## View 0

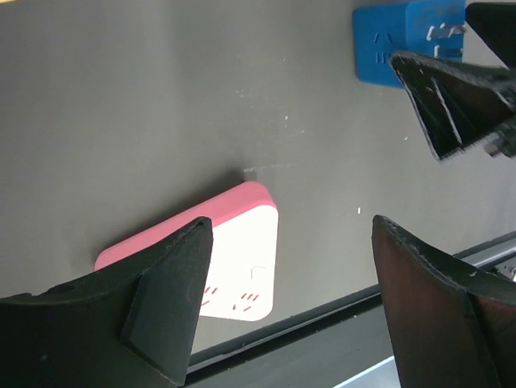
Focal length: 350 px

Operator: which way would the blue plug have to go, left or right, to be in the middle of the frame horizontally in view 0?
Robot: left
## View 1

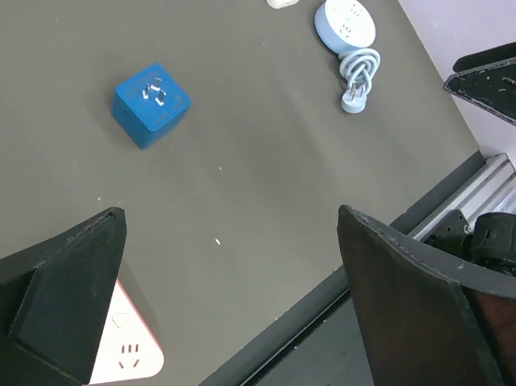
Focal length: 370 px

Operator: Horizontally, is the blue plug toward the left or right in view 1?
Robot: left
